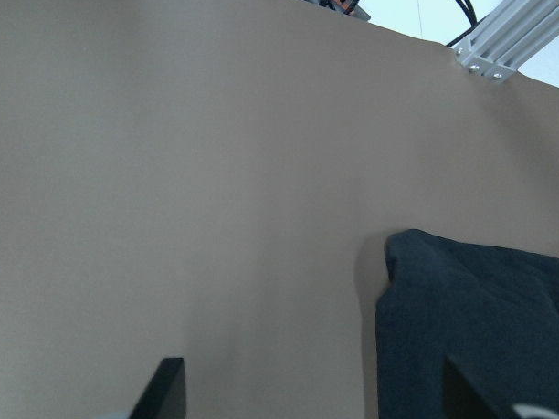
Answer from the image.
Measure how much further back pixel column 157, row 13 is relative to pixel column 14, row 404. [cm] Roughly is fine. Leave out the unit.
=> 13
Measure how much further back pixel column 511, row 219 is relative to pixel column 537, row 362. [cm] Roughly is fine. Leave out the unit.
=> 7
In this image, is pixel column 521, row 194 over 20 cm away from the camera?
=> yes
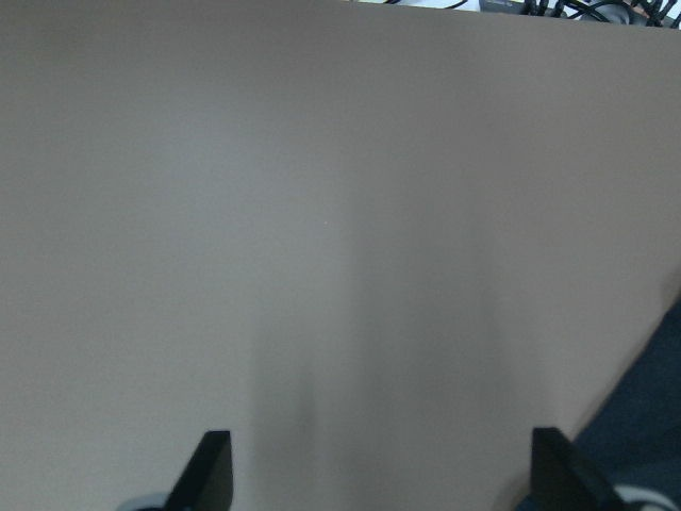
Measure how much further back pixel column 590, row 121 is relative to pixel column 95, row 149. [cm] Roughly is fine. Leave out the unit.
=> 6
Measure how much further back pixel column 95, row 187 is relative to pixel column 159, row 482. [cm] Roughly is fine. Leave out the unit.
=> 6
In this image, is pixel column 237, row 485 over 11 cm away from the camera?
=> yes
